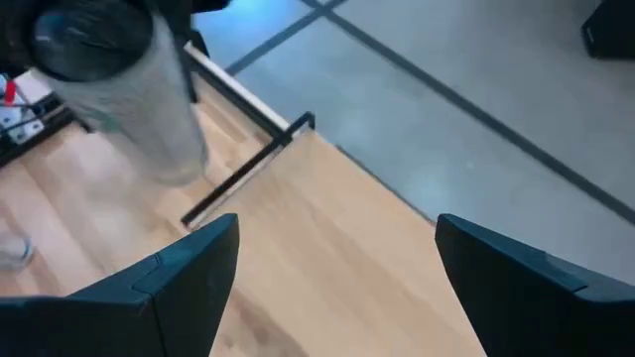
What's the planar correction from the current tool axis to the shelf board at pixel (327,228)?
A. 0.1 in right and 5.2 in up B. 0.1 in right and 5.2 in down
B
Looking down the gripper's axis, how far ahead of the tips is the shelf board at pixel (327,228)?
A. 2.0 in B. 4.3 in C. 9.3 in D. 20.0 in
C
